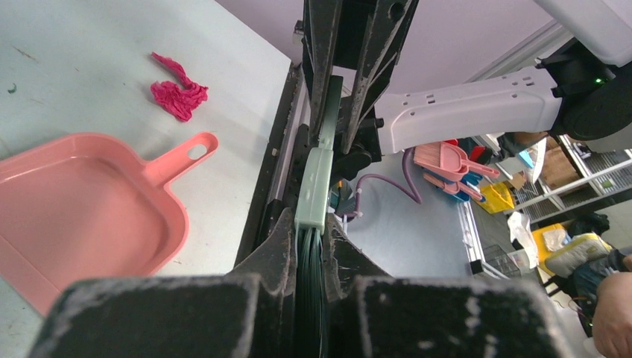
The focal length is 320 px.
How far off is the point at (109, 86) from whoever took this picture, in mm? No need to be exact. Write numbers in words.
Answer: Three hundred fifty-one millimetres
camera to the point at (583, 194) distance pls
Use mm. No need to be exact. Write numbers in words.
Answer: Three thousand five hundred sixty-six millimetres
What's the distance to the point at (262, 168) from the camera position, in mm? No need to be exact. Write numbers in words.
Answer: Four hundred forty-nine millimetres
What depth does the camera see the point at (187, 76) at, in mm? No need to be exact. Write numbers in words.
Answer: Four hundred thirty-four millimetres
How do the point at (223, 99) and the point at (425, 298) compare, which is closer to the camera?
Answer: The point at (425, 298)
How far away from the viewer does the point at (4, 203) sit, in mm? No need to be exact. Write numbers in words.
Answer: Two hundred forty-five millimetres
